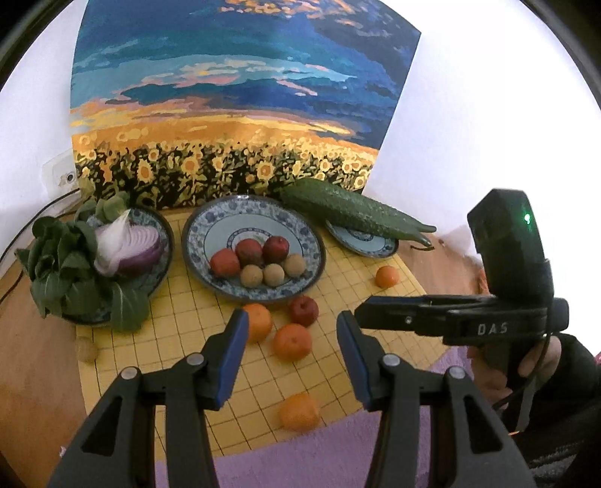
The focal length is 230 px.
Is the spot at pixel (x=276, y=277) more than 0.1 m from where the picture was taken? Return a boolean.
true
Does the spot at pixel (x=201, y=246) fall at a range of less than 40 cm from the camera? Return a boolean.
true
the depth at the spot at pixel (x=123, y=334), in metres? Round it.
0.17 m
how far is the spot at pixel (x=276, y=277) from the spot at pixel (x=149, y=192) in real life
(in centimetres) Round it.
21 cm
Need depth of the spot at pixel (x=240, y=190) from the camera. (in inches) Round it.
13 in
